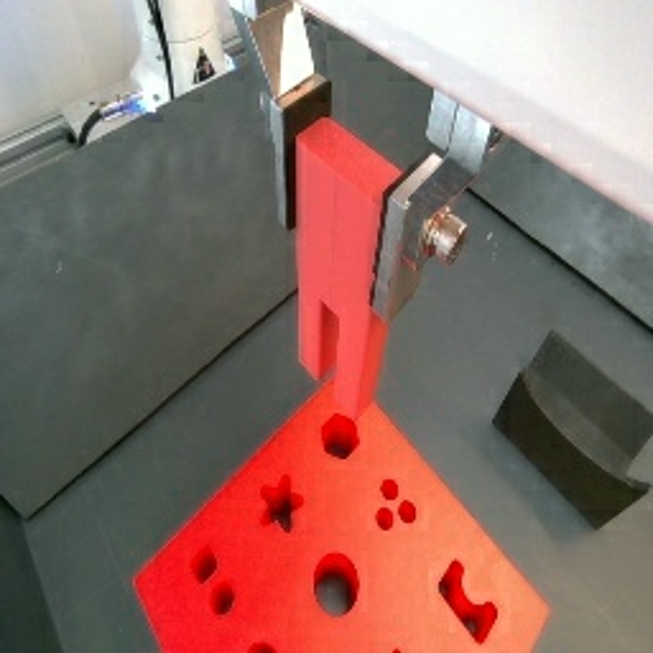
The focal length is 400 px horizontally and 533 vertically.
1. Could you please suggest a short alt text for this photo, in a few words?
Gripper holding a notched red block
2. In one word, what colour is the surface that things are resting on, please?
Grey
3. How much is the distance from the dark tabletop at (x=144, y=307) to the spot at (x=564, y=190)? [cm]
60
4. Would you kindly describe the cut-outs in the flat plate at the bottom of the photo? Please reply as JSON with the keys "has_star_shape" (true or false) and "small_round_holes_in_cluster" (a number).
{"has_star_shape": true, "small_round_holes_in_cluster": 3}
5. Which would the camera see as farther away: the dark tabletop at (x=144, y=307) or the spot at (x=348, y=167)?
dark tabletop at (x=144, y=307)
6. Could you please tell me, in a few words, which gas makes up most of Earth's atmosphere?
Nitrogen gas
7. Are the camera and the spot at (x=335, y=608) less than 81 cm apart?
yes
